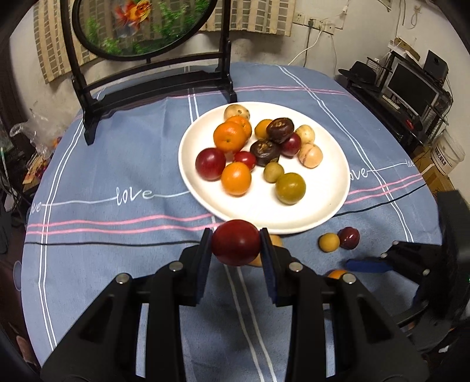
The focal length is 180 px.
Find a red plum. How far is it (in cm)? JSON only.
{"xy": [236, 246], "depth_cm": 10.2}
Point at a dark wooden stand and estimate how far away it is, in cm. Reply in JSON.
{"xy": [152, 85], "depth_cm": 33.3}
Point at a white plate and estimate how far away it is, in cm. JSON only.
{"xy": [329, 202], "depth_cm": 21.8}
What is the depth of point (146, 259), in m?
0.180
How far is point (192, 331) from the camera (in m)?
0.138
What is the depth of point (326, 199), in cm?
22.6
